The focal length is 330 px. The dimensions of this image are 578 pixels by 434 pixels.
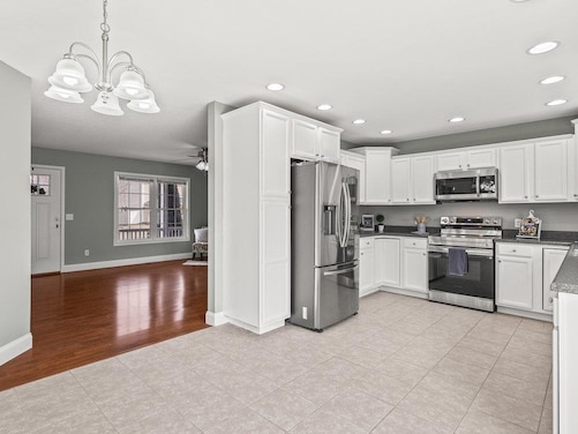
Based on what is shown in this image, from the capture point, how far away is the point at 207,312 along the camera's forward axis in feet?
12.4

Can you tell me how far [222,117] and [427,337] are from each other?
3.15 meters

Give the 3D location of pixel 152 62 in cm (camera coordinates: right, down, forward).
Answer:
(-113, -127, 261)

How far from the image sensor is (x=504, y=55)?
2653 millimetres

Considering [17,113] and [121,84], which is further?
[17,113]

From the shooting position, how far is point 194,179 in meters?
8.61

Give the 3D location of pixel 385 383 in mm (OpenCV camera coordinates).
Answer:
(695, 1210, 2474)

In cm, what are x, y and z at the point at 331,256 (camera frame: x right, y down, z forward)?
(45, 43, 365)

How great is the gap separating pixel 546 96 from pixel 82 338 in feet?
17.5

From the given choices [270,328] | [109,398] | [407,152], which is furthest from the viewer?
[407,152]

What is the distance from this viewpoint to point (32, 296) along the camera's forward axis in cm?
469

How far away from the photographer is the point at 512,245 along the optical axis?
4.17 metres

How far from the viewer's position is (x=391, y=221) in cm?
575

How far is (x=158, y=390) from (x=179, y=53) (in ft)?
8.18

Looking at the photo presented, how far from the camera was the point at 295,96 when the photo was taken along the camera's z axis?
346cm

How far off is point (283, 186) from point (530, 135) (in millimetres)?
3464

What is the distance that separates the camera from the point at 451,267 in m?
4.48

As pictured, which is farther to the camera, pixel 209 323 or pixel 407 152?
pixel 407 152

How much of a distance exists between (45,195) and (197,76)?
5233mm

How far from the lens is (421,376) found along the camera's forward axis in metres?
2.59

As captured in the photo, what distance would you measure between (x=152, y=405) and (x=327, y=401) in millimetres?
1134

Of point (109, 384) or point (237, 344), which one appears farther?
point (237, 344)

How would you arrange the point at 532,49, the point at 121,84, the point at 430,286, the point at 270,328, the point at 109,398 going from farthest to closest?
the point at 430,286 → the point at 270,328 → the point at 532,49 → the point at 109,398 → the point at 121,84
